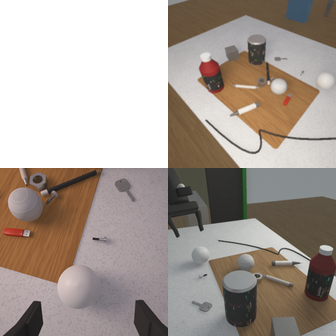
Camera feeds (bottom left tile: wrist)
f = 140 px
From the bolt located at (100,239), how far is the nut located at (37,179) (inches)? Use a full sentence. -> The real-world distance between the bolt located at (100,239) and the nut located at (37,179) is approximately 7.3 in.
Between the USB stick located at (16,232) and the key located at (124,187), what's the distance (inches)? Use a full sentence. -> Taking depth into account, the USB stick located at (16,232) and the key located at (124,187) are 9.0 in apart.
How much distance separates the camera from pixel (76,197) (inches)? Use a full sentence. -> As far as I can tell, pixel (76,197) is 10.9 in from the camera.
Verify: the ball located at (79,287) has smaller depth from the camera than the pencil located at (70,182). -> yes
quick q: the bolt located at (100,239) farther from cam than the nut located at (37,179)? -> no
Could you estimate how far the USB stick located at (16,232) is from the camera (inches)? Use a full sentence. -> The USB stick located at (16,232) sits 9.8 in from the camera.
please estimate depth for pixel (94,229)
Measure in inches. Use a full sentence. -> Relative to the camera, pixel (94,229) sits at a depth of 10.2 in.
